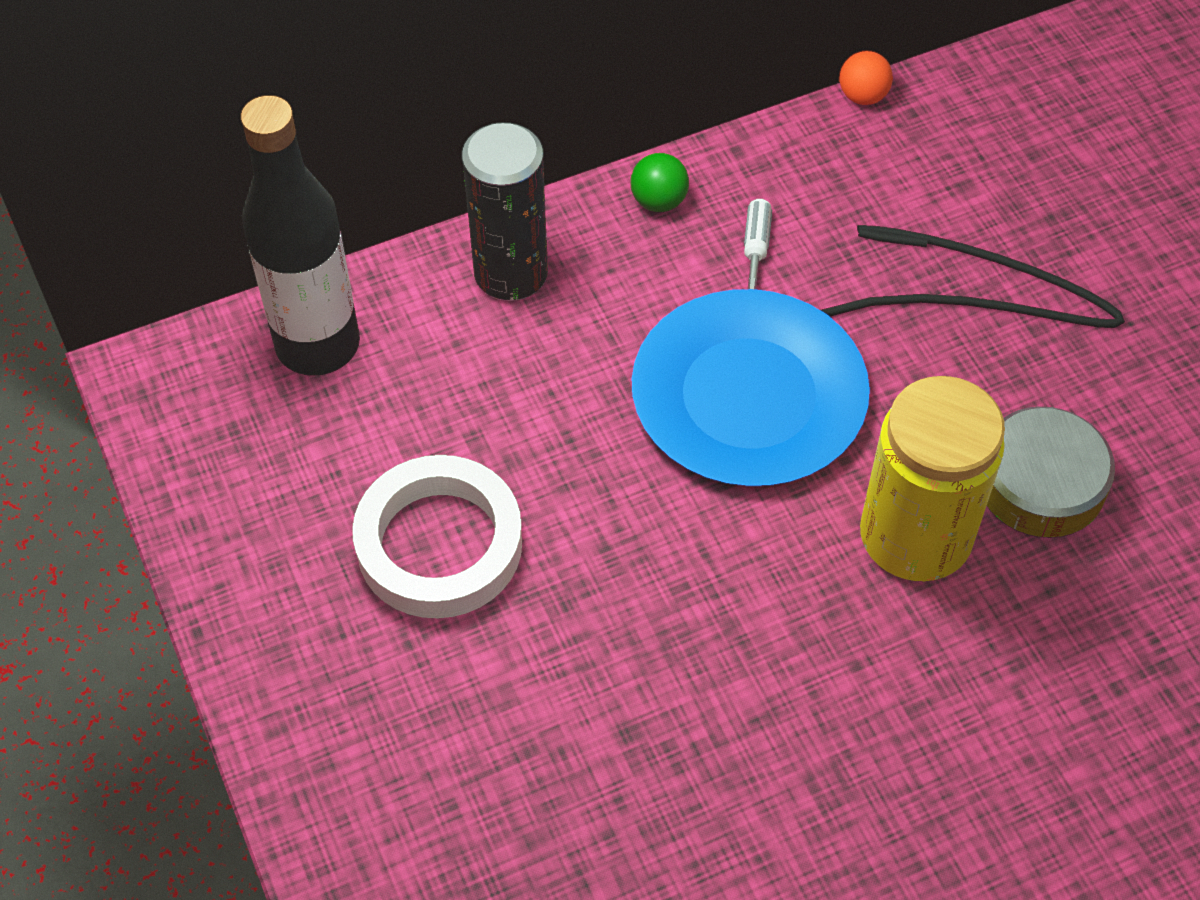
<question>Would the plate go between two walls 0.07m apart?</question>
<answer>No.</answer>
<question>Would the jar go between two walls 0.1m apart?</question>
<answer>Yes.</answer>
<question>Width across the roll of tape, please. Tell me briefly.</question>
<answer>Around 0.11m, I'd say.</answer>
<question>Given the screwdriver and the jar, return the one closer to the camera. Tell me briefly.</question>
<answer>Closer: the jar</answer>
